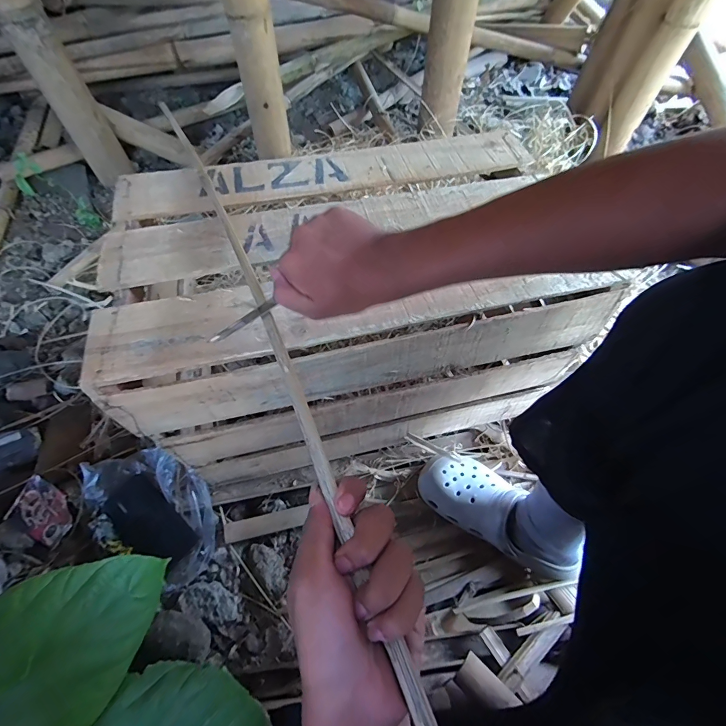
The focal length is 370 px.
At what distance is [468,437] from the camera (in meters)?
0.730

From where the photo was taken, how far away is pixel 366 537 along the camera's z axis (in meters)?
0.227

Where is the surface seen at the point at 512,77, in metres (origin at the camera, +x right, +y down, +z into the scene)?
(0.575, -1.095, 1.434)

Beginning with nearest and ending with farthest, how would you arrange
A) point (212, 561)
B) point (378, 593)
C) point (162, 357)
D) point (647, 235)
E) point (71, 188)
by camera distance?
point (378, 593) → point (647, 235) → point (162, 357) → point (212, 561) → point (71, 188)

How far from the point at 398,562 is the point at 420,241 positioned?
9.32 inches

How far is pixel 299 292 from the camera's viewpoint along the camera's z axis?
1.072 ft

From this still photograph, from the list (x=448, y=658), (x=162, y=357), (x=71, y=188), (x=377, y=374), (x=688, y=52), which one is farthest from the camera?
(x=688, y=52)

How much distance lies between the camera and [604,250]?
276 mm

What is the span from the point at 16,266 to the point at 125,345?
809mm

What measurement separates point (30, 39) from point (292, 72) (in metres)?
0.635

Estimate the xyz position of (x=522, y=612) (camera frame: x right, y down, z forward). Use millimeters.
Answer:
(235, 368, 552)

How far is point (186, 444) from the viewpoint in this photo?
486 mm

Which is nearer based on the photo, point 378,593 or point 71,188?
point 378,593

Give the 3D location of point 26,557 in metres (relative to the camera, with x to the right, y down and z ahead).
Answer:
(-0.547, 0.315, 0.607)

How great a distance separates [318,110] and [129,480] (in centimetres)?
125.7

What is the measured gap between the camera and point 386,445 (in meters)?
0.687

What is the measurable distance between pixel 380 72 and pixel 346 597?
168.3 centimetres

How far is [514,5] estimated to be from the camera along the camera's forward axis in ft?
4.101

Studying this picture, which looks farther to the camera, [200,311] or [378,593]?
[200,311]

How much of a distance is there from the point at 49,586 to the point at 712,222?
0.548m

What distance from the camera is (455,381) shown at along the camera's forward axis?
1.700ft

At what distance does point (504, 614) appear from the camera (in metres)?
0.568

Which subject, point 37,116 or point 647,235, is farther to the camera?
point 37,116
